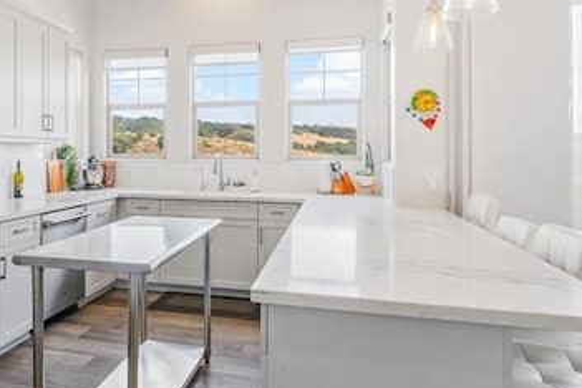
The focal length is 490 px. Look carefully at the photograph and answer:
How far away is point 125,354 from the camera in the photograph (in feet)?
10.1

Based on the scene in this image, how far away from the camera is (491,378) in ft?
4.57

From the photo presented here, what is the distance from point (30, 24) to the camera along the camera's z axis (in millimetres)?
3415

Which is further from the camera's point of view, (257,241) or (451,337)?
(257,241)

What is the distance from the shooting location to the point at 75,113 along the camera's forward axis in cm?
458

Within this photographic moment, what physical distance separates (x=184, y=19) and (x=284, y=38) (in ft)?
3.41

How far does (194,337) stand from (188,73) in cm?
262

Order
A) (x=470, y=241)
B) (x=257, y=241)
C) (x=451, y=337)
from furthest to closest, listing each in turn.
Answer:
(x=257, y=241)
(x=470, y=241)
(x=451, y=337)

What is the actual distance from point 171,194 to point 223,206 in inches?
18.8

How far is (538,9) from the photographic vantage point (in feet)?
11.0

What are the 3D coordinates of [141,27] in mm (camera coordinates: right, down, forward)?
(-1553, -1737, 4755)

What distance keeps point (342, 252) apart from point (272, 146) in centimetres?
291

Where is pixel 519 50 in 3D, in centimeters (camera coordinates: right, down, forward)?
(146, -95, 339)

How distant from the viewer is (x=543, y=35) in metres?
3.37

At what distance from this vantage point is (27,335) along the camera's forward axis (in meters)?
3.13

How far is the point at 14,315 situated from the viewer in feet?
9.63

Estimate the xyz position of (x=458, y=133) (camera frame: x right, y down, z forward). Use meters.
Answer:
(1.10, -0.43, 3.51)

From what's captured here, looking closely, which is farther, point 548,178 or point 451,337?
point 548,178

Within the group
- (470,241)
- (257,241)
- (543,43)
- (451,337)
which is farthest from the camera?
(257,241)

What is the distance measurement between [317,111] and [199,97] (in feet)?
3.92

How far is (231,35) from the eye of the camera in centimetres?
467

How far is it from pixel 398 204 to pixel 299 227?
1293 mm

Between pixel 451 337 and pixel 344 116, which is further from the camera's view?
pixel 344 116
